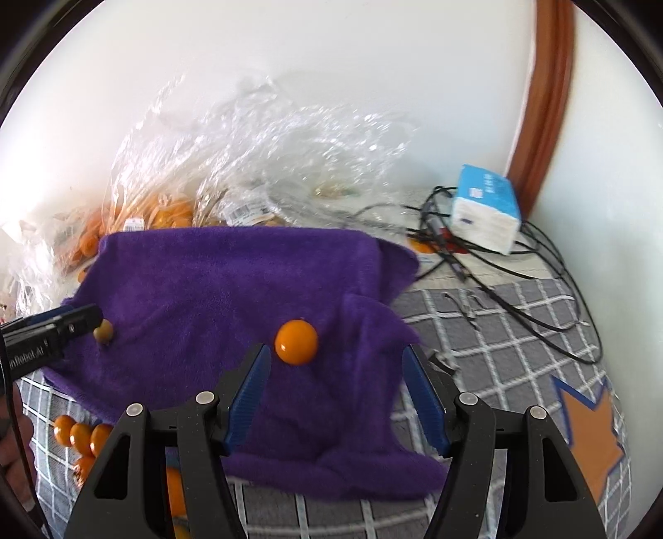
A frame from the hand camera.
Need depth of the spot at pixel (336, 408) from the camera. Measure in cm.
16.3 centimeters
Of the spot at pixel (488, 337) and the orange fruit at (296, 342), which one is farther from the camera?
the spot at pixel (488, 337)
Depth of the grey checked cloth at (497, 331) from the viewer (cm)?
20.7 centimeters
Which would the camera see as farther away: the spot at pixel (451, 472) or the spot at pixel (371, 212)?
the spot at pixel (371, 212)
